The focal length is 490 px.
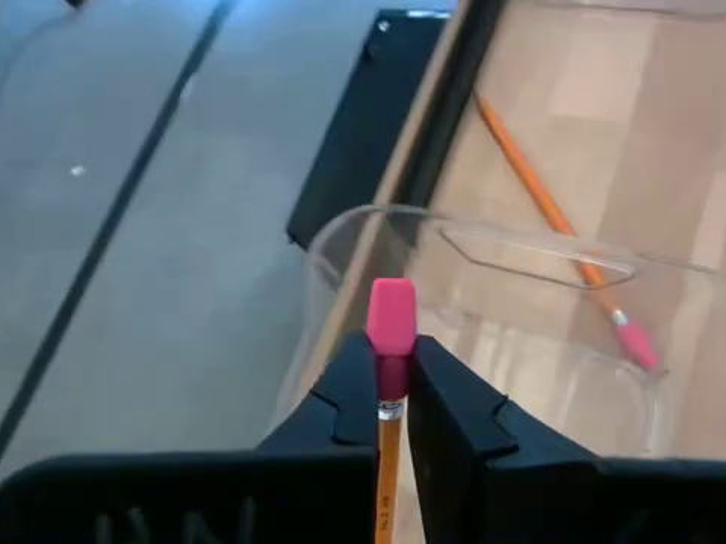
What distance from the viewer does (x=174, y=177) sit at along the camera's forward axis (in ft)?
5.10

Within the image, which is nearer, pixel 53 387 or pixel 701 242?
pixel 701 242

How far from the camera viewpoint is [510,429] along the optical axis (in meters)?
0.06

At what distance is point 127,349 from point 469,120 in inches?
52.30

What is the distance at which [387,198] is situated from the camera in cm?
31.1

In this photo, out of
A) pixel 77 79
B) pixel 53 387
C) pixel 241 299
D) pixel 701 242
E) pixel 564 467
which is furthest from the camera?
pixel 77 79

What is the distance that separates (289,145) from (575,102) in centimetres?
122.5

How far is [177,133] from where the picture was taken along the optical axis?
1619mm

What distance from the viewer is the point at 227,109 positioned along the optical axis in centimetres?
159.1

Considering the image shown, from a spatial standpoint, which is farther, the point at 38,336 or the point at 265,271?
the point at 38,336

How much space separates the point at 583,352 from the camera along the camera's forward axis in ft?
0.86

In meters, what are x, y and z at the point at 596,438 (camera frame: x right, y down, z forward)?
(0.117, 0.084, 0.246)

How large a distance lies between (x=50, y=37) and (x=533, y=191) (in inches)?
96.41

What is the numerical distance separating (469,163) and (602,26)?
130 millimetres

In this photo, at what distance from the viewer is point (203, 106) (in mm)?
1629

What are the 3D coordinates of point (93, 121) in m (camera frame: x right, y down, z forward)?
(-0.996, -0.555, 1.779)

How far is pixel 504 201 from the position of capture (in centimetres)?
30.4

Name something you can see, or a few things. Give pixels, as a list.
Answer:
- pencil (384, 452)
